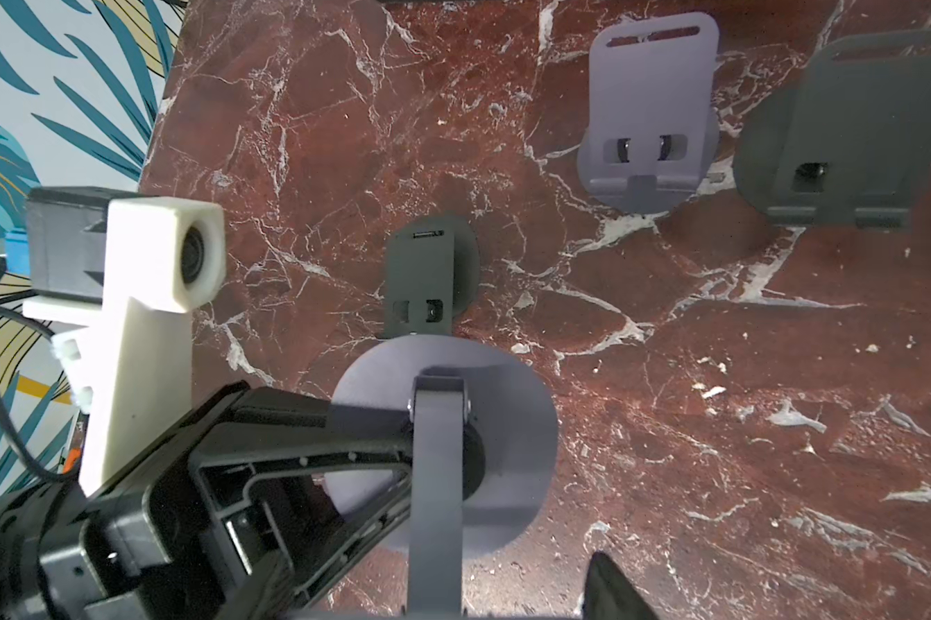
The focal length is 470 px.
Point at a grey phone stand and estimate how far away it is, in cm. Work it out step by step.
Pixel: (650, 139)
Edge pixels: (647, 20), (647, 212)
Apparent size = 212 - 20 = 192 px
Physical size ~ 11.5 cm
Distance from the camera = focal length * physical size / apparent size = 470 * 11.5 / 192 = 28.2 cm
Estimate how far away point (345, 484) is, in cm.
17.1
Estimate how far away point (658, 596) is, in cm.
27.2
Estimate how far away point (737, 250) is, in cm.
28.3
